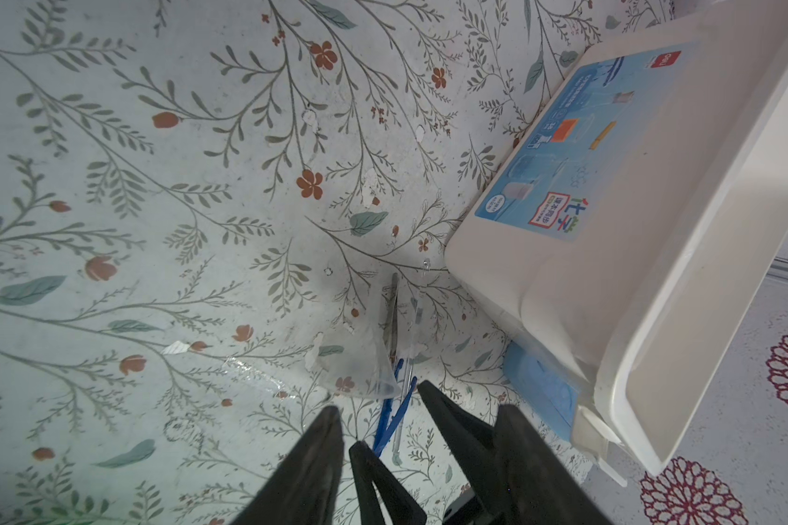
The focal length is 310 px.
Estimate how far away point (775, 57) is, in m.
0.176
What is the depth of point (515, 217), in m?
0.249
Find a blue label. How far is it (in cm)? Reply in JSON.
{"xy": [591, 126], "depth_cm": 25.1}
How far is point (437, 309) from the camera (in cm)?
31.1
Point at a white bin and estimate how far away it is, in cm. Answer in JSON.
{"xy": [663, 178], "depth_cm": 18.3}
